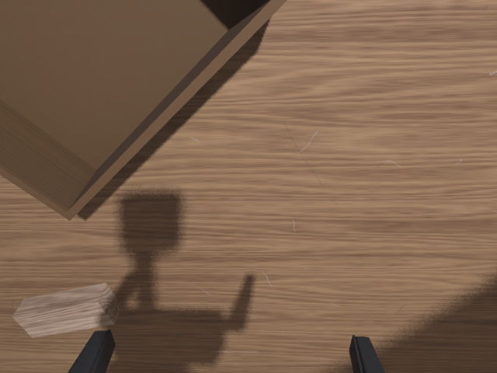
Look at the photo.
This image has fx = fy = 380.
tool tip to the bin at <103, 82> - 17.0 centimetres
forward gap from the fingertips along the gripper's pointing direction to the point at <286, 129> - 14.5 centimetres
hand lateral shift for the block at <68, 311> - 14.9 centimetres to the left
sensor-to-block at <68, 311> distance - 31.6 centimetres
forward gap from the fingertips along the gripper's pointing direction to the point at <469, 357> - 14.5 centimetres
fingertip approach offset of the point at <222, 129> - 14.5 centimetres
